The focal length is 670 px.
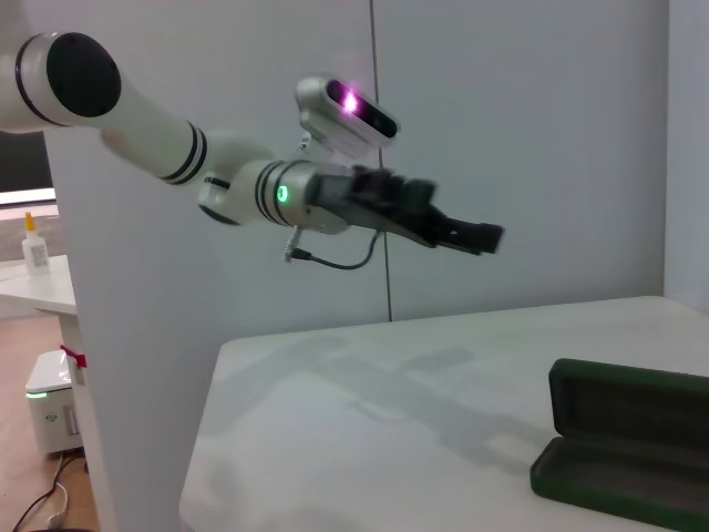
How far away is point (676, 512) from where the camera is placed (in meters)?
0.423

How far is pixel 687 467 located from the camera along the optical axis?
1.503 feet

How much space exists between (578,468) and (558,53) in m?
0.524

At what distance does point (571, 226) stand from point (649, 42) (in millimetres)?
239

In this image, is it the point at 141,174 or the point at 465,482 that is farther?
the point at 141,174

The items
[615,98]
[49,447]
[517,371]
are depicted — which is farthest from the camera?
[49,447]

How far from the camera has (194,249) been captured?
781 mm

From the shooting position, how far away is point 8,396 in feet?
7.909

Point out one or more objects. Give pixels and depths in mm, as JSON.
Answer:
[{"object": "white wall panel", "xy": [212, 100], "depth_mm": 743}, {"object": "bottle", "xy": [33, 243], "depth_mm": 1440}]

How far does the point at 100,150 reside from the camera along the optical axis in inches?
29.04

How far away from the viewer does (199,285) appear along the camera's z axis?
2.602 ft

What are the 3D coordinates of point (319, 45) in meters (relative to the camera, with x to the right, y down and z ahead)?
(-0.047, -0.246, 0.748)

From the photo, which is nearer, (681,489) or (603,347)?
(681,489)

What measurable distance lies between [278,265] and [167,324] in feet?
0.484

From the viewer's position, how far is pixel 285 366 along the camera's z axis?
707mm

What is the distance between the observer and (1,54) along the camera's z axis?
427mm

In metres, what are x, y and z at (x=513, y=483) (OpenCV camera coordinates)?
(0.109, 0.155, 0.484)

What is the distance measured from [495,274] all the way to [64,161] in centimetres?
52.7
